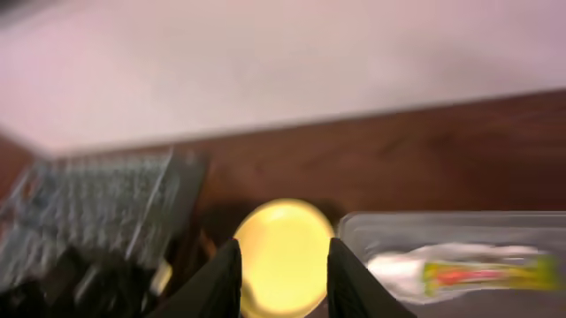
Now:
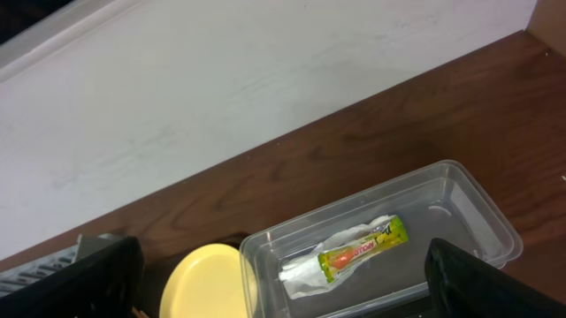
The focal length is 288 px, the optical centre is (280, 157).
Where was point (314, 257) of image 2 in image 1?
[417, 260]
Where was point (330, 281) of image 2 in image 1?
[428, 293]
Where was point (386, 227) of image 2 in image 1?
[527, 261]
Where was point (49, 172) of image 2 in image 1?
[158, 83]
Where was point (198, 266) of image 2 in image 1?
[276, 220]
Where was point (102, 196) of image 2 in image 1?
[196, 120]
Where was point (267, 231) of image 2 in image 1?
[372, 215]
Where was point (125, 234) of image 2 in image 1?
[207, 165]
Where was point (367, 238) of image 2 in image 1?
[495, 266]
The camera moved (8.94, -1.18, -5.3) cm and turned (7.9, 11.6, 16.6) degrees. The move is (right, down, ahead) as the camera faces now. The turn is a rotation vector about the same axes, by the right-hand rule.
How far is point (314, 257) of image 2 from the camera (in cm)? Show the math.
Same point in image 1: (417, 260)
Lens distortion: small
Without the rotation = (417, 260) rotated by (-7.9, -11.6, -16.6) degrees = (384, 261)
Parallax in x = 384 - 314 = 70 px
Pixels from centre = 384 - 280 = 104 px
Depth = (focal length * move right - pixels from centre * move ahead) / parallax = (288 * 8.94 - 104 * (-5.3)) / 70 = (2574.72 - (-551.2)) / 70 = 3125.92 / 70 = 44.7 cm
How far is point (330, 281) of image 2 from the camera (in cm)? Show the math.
Same point in image 1: (428, 293)
Lens distortion: small
Without the rotation = (428, 293) rotated by (-7.9, -11.6, -16.6) degrees = (404, 289)
Parallax in x = 404 - 330 = 74 px
Pixels from centre = 404 - 280 = 124 px
Depth = (focal length * move right - pixels from centre * move ahead) / parallax = (288 * 8.94 - 124 * (-5.3)) / 74 = (2574.72 - (-657.2)) / 74 = 3231.92 / 74 = 43.7 cm
